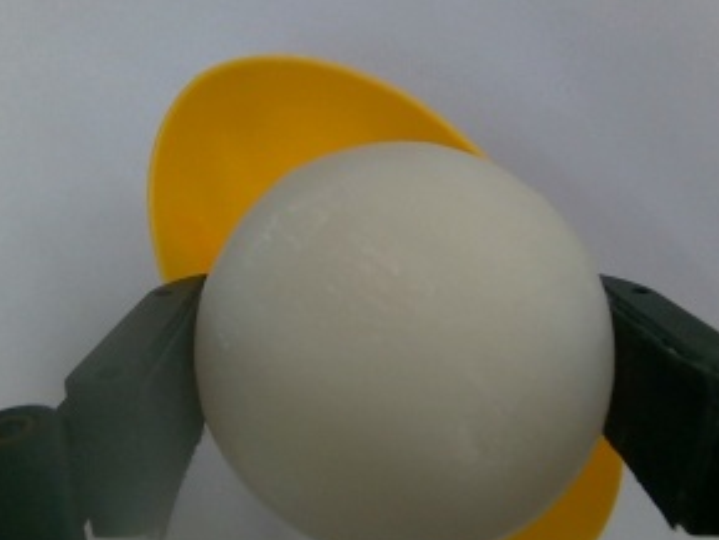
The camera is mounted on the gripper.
[request] What's the distance to the point at 486,521 from the camera position?
A) 13.6 centimetres B) 4.1 centimetres C) 24.8 centimetres D) 7.4 centimetres
[reply] D
[request] Estimate the distance that separates the point at 48,255 and the point at 486,521.
A) 6.7 centimetres B) 15.8 centimetres C) 10.3 centimetres D) 4.3 centimetres
[reply] B
[request] Which is closer to where the photo was taken from, the point at 48,255 or the point at 508,384?
A) the point at 508,384 B) the point at 48,255
[reply] A
